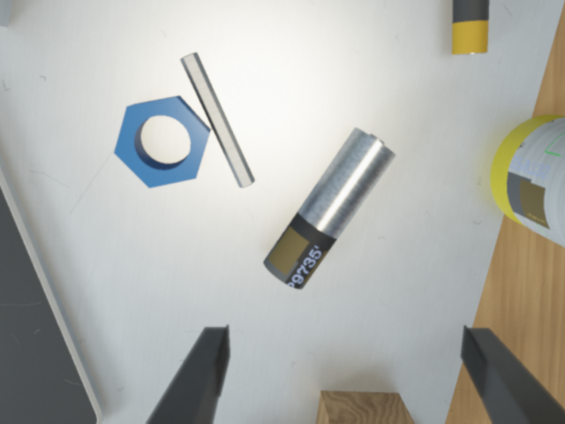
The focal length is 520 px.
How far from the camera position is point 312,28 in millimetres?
211

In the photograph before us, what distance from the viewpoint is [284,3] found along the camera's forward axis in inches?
8.18

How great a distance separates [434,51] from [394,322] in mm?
126

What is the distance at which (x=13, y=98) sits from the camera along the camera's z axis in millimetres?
208

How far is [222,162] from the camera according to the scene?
222 millimetres

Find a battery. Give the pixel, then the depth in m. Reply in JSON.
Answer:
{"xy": [328, 208], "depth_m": 0.210}

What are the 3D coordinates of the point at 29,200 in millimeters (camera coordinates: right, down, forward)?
(-103, -5, 218)

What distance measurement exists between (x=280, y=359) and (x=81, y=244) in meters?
0.104

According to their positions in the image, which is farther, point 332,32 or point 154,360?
point 154,360

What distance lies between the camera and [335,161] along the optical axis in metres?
0.213

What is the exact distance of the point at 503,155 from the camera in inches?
8.89

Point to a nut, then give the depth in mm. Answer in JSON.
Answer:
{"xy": [139, 155], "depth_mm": 204}

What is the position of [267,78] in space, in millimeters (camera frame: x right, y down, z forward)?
(-6, -55, 215)

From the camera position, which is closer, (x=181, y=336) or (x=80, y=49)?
(x=80, y=49)

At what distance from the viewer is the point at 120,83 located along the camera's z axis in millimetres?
210

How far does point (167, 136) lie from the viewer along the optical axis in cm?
21.7

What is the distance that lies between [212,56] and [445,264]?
0.141 meters

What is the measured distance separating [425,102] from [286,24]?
6.8cm
